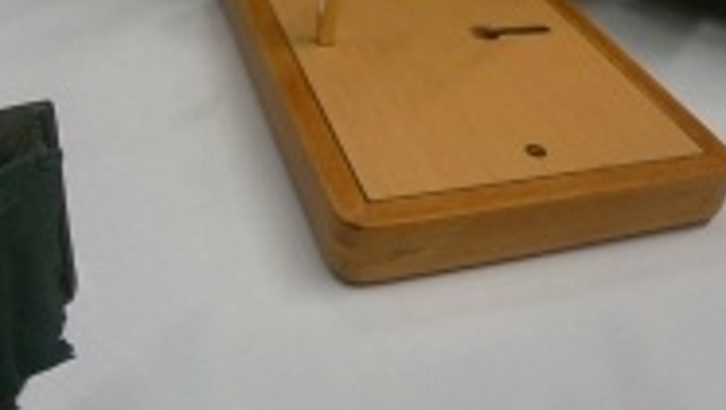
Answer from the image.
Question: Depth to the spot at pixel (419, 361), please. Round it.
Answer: It's roughly 20 centimeters from the lens.

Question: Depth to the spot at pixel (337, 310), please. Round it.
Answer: It's roughly 21 centimeters from the lens.

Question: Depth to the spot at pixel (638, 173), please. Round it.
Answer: It's roughly 23 centimeters from the lens.

